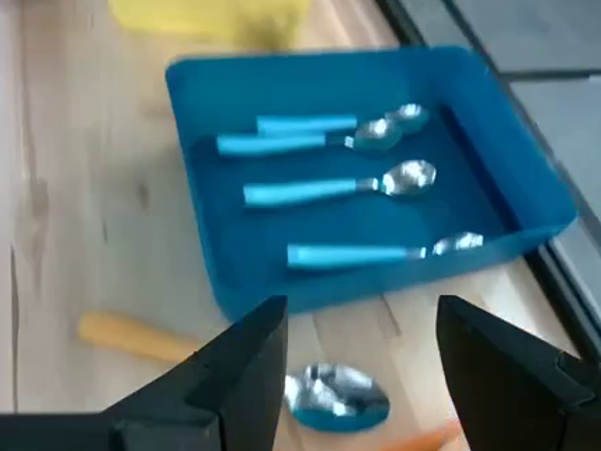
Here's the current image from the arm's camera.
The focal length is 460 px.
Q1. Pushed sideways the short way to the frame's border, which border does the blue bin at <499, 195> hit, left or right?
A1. right

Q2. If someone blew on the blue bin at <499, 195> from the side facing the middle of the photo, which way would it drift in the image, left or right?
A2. right

